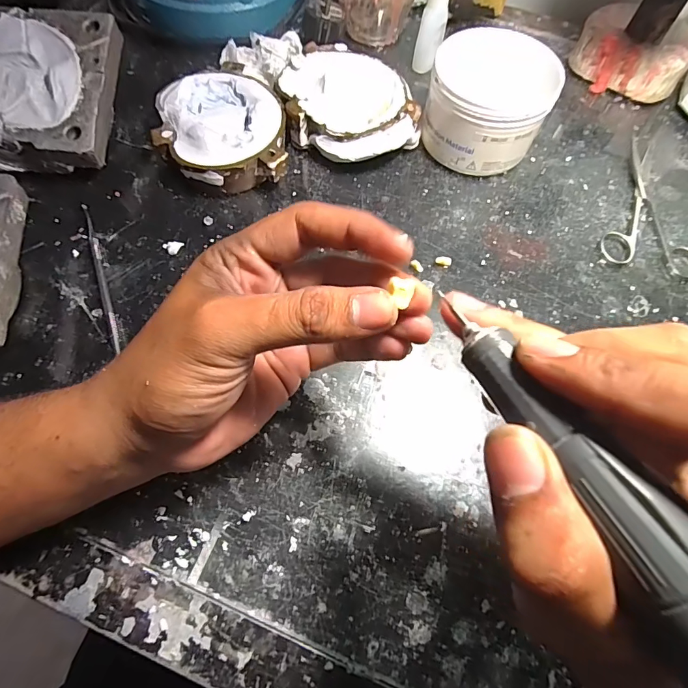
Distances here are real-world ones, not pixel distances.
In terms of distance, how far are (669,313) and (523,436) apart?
0.872ft

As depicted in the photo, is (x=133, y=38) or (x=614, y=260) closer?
(x=614, y=260)

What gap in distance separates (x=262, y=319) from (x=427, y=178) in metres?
0.242

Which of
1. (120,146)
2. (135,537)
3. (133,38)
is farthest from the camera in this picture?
(133,38)

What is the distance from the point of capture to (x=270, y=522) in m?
0.217

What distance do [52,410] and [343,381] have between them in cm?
14.7

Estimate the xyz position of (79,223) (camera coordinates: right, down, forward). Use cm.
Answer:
(-18.9, -8.6, 29.2)

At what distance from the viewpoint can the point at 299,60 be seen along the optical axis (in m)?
0.331

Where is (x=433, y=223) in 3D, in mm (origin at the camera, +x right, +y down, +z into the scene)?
(68, -91, 309)

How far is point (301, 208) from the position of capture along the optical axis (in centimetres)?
16.5

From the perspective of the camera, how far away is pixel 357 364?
258 millimetres

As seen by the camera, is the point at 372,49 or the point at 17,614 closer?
the point at 372,49

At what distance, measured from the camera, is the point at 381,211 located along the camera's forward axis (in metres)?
0.311

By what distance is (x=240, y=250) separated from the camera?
6.77 inches

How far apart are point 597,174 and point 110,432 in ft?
1.280

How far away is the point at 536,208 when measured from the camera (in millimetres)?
319

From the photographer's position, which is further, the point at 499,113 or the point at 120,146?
the point at 120,146

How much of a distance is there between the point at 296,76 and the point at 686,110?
0.344 meters

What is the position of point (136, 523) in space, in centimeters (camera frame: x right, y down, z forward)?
(-10.9, 9.4, 21.4)

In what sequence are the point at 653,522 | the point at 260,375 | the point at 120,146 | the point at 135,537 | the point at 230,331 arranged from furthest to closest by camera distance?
the point at 120,146 → the point at 135,537 → the point at 260,375 → the point at 230,331 → the point at 653,522

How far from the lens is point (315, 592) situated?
8.08 inches

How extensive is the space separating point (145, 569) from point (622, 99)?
1.708ft

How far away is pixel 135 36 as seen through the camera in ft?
1.240
